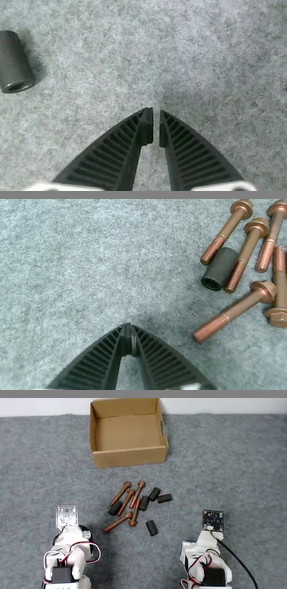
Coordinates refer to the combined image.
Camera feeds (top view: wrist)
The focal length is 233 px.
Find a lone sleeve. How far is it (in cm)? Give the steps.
Position in the image: (15, 69)
Edge pixels: (17, 36), (17, 92)
Size in pixels = 92 − 36 = 56 px
Physical size ≈ 3.5 cm
Distance from the camera = focal length × physical size / size in pixels = 233 × 3.5 / 56 = 14.6 cm
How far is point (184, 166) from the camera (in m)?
0.090
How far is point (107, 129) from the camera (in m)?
0.138
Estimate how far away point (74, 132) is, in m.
0.139
